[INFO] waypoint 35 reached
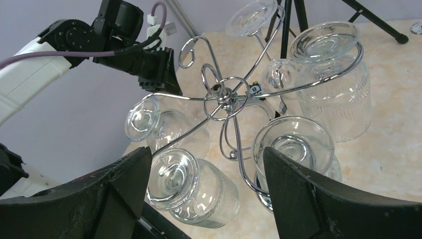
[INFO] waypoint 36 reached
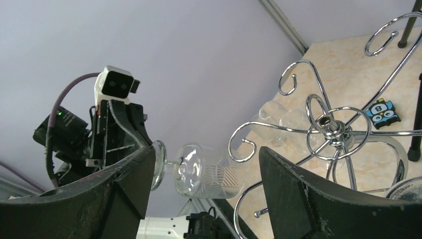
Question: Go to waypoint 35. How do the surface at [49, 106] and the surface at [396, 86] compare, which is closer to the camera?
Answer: surface at [396, 86]

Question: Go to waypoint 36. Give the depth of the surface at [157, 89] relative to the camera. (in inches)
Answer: 29.5

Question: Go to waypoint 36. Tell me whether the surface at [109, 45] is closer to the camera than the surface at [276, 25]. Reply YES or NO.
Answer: YES.

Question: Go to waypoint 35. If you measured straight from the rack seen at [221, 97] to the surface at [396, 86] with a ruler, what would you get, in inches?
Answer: 18.0

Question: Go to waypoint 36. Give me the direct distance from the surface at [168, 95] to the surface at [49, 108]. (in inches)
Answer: 14.2

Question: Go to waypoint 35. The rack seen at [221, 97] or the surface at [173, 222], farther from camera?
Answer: surface at [173, 222]

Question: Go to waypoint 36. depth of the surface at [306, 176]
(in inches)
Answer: 3.6

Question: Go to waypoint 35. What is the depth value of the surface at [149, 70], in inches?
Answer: 17.6

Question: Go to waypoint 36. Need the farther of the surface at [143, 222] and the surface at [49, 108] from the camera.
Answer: surface at [49, 108]

